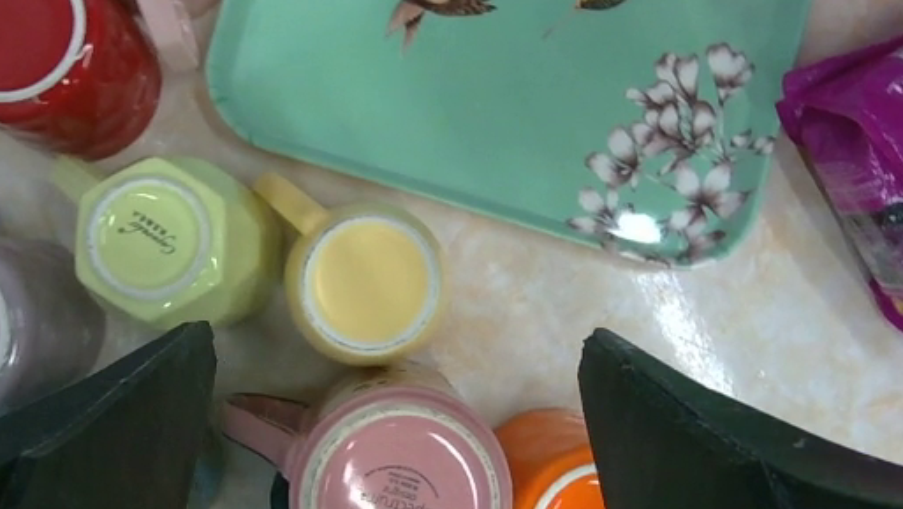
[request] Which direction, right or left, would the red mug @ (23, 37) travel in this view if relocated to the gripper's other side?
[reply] Right
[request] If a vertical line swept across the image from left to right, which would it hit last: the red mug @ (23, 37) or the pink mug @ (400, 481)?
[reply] The pink mug
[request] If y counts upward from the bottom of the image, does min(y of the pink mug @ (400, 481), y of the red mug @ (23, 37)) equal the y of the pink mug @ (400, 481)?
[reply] Yes
